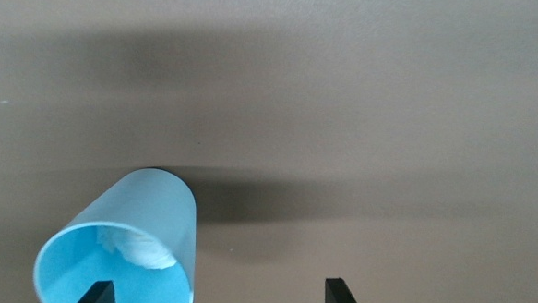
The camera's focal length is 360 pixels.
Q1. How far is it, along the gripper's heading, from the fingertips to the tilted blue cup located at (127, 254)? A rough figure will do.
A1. 7cm

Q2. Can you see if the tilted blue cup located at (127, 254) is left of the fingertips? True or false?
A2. true

